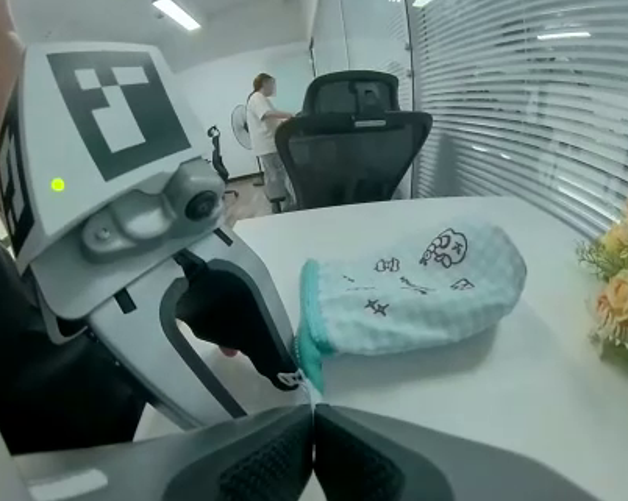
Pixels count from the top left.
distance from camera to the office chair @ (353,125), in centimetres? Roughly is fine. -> Maybe 67 centimetres.
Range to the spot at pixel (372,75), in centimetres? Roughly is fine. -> Close to 64 centimetres.
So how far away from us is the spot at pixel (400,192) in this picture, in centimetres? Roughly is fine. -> 113 centimetres.
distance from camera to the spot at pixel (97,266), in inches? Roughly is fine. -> About 4 inches from the camera.
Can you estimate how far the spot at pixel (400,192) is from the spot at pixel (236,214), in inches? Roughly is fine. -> It's about 99 inches.
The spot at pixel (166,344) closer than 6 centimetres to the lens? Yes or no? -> no
